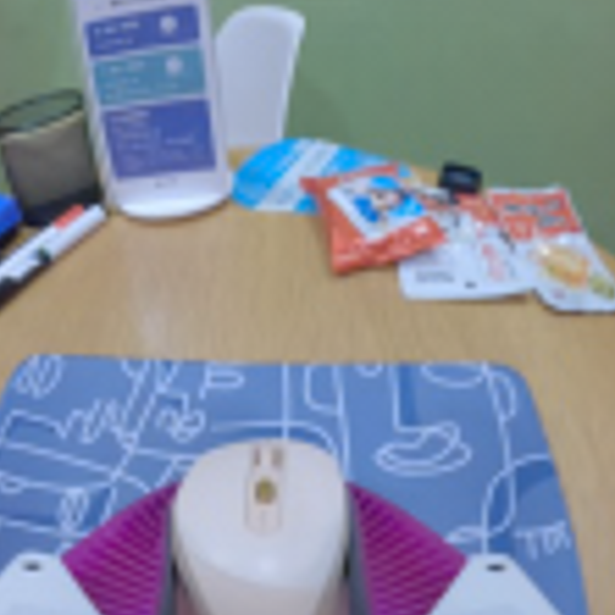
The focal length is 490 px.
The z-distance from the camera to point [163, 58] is thirty-one centimetres.
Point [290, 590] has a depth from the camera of eleven centimetres.
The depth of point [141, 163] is thirty-six centimetres.
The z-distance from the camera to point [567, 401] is twenty-six centimetres.
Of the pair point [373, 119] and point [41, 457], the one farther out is point [373, 119].
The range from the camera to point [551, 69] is one hundred one centimetres.
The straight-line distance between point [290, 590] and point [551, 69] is one hundred twenty-nine centimetres.
